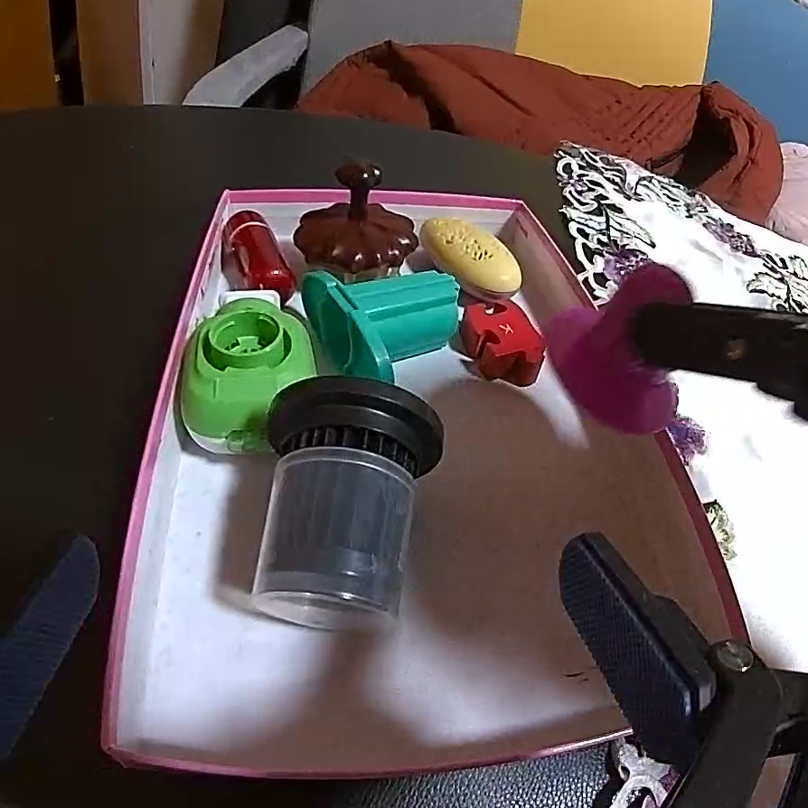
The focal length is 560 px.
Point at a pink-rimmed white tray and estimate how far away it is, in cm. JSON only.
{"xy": [484, 671], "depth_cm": 15.3}
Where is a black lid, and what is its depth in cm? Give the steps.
Pixel: (324, 410)
Opposite edges: (271, 408), (443, 436)
Span in the image = √((443 − 271)² + (436 − 408)²) = 174 px
True span ≈ 5.4 cm
Depth = focal length × true span ÷ span in the image = 560 × 5.4 ÷ 174 = 17.4 cm
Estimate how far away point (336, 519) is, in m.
0.147
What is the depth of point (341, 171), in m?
0.265
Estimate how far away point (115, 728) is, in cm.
11.3
